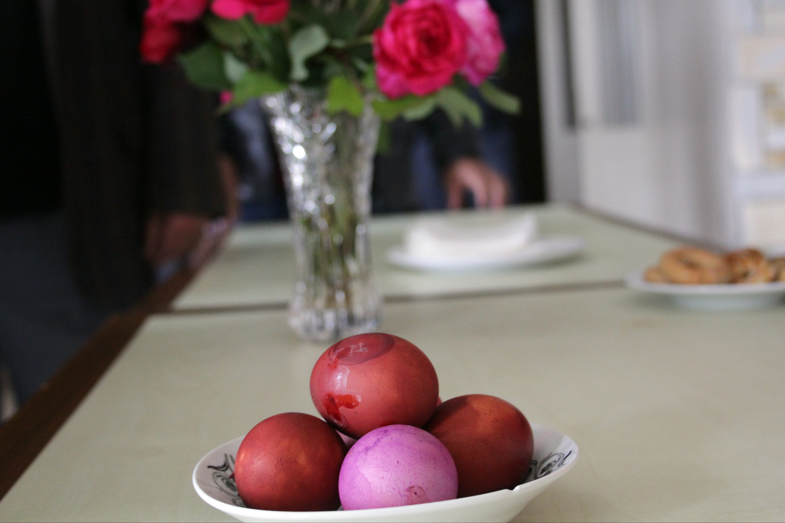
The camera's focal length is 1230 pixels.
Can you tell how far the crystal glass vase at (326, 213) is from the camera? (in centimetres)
119.6 centimetres
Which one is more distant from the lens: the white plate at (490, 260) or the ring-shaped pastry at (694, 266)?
the white plate
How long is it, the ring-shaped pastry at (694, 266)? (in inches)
2.7 inches
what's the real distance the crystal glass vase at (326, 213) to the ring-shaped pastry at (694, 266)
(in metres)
0.371 metres
